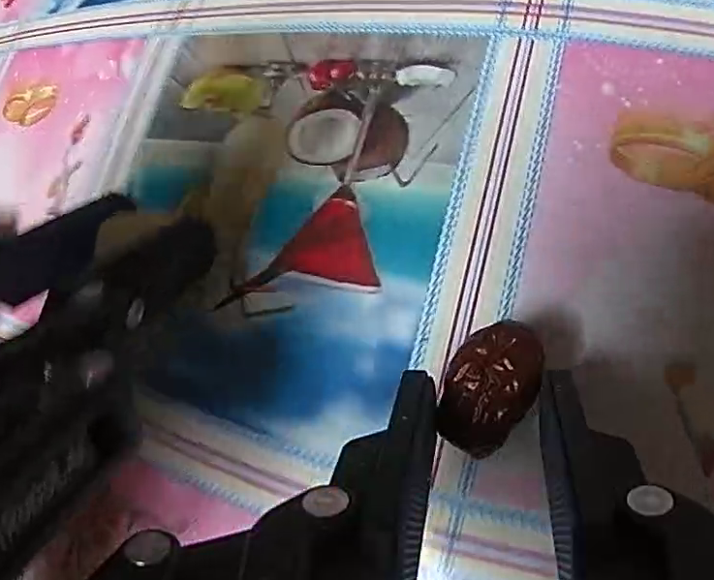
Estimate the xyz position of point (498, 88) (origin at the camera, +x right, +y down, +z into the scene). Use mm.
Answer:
(38, -56, 157)

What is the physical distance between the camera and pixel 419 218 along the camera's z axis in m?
0.157

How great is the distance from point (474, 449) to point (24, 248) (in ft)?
0.413

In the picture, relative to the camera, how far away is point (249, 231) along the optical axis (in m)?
0.178

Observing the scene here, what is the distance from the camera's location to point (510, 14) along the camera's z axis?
6.33 inches

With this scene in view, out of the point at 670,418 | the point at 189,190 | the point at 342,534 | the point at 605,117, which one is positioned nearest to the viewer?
the point at 342,534

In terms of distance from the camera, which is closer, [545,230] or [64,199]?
[545,230]

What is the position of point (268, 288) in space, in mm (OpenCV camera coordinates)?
(-25, 0, 170)

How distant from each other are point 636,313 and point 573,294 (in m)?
0.016

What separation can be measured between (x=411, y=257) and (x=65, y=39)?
22.2 centimetres

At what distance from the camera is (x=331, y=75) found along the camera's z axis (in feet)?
0.590

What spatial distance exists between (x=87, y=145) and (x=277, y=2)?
0.096 m

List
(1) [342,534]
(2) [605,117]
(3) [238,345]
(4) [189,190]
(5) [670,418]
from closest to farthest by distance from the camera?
(1) [342,534] → (5) [670,418] → (2) [605,117] → (3) [238,345] → (4) [189,190]

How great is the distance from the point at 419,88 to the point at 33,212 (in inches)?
6.77

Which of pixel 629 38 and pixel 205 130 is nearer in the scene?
pixel 629 38

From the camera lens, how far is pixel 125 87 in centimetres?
22.1

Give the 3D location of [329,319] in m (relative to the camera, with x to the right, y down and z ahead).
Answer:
(-0.007, 0.008, 0.161)

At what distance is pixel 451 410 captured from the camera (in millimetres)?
115

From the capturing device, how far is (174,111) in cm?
20.5

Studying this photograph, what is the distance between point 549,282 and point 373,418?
5.6cm

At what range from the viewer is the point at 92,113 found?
0.742 ft

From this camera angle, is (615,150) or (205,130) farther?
(205,130)

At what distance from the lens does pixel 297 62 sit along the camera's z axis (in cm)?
18.7
